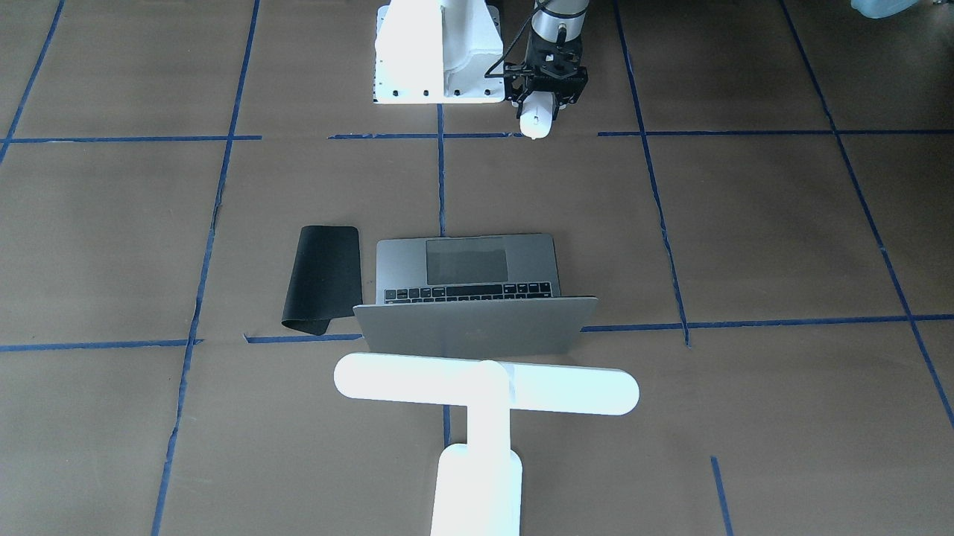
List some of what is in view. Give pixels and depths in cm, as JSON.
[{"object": "white desk lamp", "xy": [478, 485], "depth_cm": 42.2}]
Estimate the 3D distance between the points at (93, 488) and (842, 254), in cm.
125.8
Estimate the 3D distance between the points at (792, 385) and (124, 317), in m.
1.074
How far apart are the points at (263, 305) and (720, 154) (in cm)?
89.3
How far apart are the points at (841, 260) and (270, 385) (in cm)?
99.5
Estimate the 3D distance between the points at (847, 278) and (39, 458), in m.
1.314
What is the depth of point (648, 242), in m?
0.922
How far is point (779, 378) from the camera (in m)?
0.827
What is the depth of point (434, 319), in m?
0.660
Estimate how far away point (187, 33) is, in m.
1.073
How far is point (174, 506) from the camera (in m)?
0.720
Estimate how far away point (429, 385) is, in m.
0.467
